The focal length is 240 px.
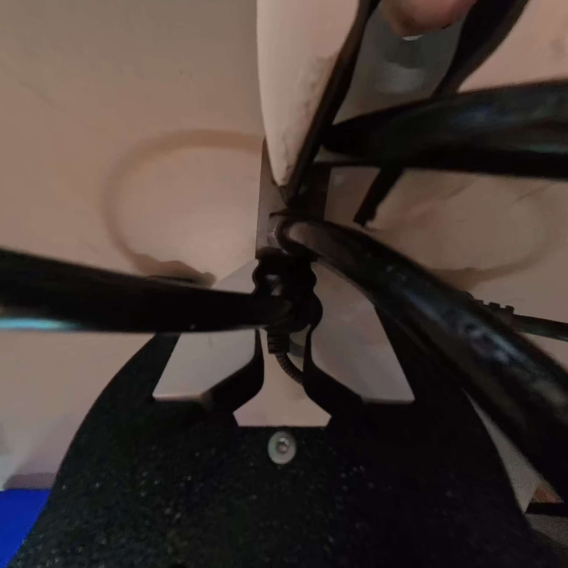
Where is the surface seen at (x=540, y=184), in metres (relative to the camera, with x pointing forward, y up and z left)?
(0.153, 0.064, -0.165)

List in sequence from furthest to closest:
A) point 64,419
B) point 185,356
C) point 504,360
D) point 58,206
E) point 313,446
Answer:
point 64,419, point 58,206, point 185,356, point 313,446, point 504,360

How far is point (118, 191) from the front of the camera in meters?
0.157

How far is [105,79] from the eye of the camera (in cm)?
13.8

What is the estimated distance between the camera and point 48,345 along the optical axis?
0.190 metres

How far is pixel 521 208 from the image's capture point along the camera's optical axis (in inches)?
6.20

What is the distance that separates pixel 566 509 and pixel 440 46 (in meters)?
0.456

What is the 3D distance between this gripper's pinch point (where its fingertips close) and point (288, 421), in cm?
14.9

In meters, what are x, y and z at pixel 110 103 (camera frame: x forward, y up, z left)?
(0.142, 0.108, 0.103)

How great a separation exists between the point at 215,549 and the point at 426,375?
62 millimetres

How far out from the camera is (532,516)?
0.866 feet

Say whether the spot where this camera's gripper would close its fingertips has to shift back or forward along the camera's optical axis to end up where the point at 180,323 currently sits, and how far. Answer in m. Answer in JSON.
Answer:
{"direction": "back", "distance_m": 0.107}

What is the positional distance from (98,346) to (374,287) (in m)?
0.228

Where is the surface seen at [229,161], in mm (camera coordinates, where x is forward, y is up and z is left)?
(151, 78, 35)

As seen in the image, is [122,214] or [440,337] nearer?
[440,337]

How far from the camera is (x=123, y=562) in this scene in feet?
0.118

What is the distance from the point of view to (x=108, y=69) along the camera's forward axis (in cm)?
13.7

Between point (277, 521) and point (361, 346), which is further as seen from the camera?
point (361, 346)

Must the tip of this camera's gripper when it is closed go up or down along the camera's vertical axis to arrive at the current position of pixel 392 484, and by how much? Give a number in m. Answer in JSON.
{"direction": "down", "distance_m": 0.048}

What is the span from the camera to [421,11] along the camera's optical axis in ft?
0.251

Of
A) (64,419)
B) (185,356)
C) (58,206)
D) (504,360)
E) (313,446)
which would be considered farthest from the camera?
(64,419)

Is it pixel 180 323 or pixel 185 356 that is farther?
pixel 185 356

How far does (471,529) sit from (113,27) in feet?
0.782

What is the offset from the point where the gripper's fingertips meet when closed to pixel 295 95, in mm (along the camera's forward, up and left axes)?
(-103, 21, -3)

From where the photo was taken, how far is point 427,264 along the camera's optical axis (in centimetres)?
17.0

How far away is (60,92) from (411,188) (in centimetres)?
21.3

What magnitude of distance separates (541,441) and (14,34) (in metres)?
0.258
